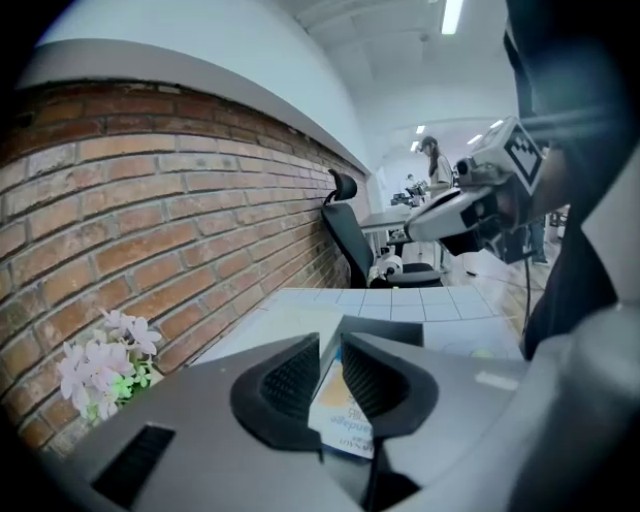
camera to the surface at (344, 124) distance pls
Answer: 114.4 cm.
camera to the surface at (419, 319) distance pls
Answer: 25.8 cm.
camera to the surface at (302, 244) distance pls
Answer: 72.8 cm.
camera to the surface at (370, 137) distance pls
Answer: 208.6 cm.
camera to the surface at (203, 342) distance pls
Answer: 30.8 cm.
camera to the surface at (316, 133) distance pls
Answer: 76.0 cm.
